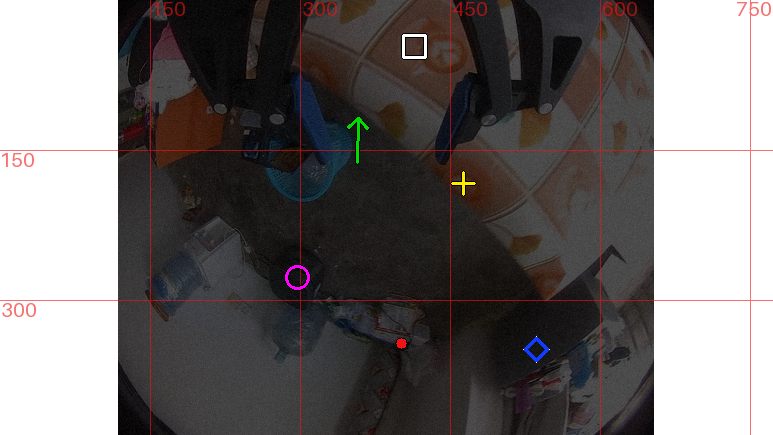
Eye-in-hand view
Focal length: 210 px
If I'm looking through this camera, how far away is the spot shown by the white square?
134 mm

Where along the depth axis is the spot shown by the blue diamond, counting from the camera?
519 mm

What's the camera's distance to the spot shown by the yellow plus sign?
189 mm

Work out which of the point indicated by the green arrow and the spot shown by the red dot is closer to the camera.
The point indicated by the green arrow

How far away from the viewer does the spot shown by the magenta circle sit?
777 mm

